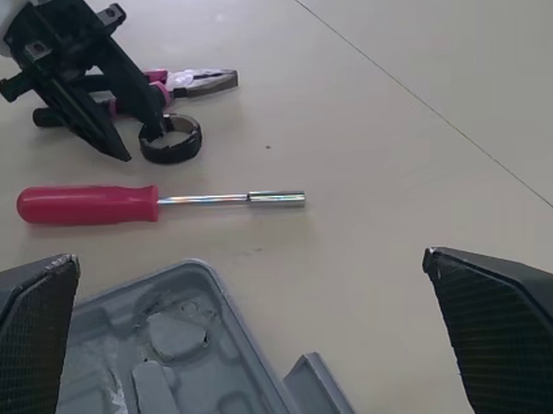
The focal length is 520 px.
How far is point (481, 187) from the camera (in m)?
0.301
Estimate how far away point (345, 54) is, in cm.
41.1
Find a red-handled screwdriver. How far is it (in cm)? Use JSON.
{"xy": [41, 205], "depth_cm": 30.7}
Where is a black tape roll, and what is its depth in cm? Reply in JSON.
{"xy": [178, 123], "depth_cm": 36.0}
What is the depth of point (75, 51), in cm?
32.0
